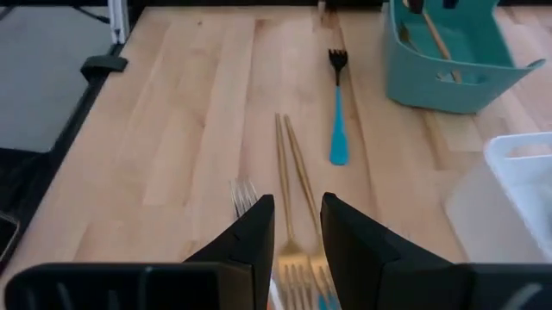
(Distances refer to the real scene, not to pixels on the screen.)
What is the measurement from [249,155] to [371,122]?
14.9 centimetres

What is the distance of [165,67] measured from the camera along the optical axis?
390 millimetres

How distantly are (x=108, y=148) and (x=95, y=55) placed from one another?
0.557 feet

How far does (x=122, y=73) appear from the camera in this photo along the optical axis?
0.383m

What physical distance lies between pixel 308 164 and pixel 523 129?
10.21 inches

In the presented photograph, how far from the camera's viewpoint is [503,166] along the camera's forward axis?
0.809ft

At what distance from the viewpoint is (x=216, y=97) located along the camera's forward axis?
356mm

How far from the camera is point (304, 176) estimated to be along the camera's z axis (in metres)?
0.287

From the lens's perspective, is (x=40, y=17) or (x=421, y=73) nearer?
(x=421, y=73)

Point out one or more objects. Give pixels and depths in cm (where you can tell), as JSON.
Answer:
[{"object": "blue-handled fork", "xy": [338, 129], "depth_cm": 32.4}, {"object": "teal bin", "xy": [456, 60]}, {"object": "silver fork", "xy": [244, 196], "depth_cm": 27.8}]

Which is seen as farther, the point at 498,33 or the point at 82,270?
the point at 498,33

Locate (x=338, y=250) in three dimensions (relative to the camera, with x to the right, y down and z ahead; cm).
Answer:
(2.0, 2.9, 8.5)

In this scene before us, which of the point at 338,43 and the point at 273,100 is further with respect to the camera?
the point at 338,43

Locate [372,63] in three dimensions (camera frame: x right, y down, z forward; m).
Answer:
(0.137, -0.131, 0.392)

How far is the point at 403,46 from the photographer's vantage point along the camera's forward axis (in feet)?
0.944

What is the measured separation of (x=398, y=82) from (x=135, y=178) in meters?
0.310

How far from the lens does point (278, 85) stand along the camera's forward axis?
0.367 metres

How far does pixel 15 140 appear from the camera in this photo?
31.9 cm
